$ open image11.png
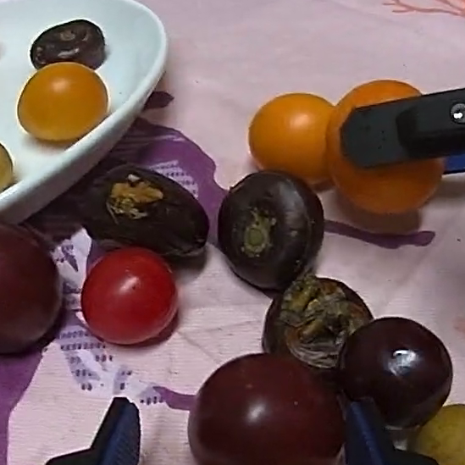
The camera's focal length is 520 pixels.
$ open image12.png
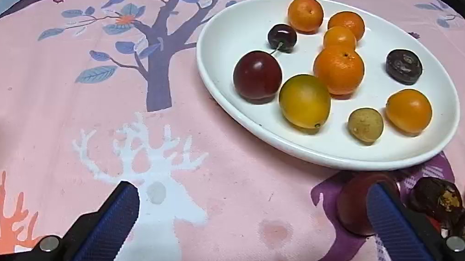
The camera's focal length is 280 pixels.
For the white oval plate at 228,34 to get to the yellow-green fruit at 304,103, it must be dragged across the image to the right.
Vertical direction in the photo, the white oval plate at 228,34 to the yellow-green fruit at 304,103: down.
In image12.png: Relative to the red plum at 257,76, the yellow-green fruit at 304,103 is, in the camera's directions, 3.3 cm to the right, 2.0 cm down and 1.8 cm back.
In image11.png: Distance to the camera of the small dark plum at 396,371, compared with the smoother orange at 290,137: closer.
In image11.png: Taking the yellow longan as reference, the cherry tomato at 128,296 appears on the left side in the photo.
